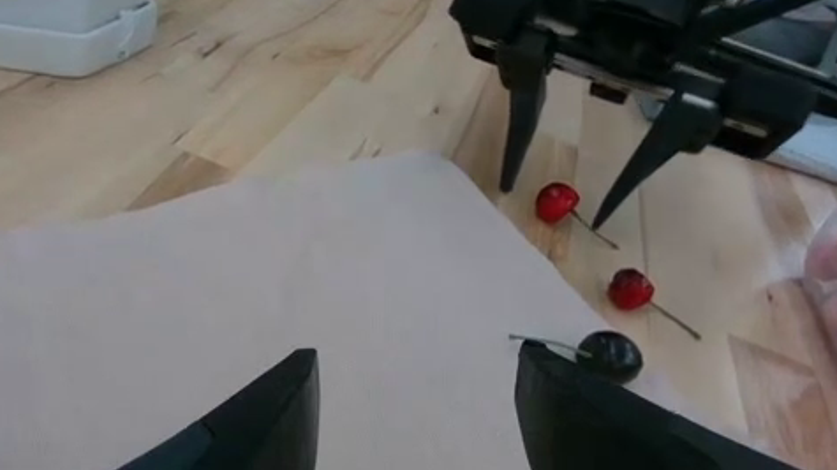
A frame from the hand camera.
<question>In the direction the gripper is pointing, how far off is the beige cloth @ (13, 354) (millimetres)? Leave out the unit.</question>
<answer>73</answer>
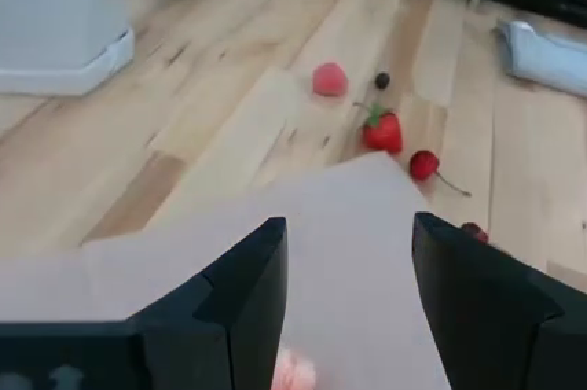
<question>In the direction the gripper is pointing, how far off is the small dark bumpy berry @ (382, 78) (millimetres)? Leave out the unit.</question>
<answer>335</answer>
